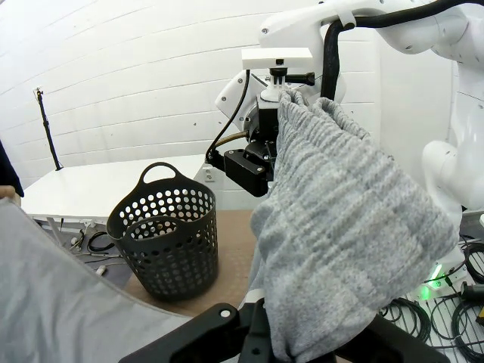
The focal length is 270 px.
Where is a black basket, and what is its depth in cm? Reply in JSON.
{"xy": [174, 202], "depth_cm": 67.0}
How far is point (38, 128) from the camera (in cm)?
203.2
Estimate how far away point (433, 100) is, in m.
1.512
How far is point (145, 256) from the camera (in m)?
0.468
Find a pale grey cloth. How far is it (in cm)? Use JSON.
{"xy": [350, 234], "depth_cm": 7.7}
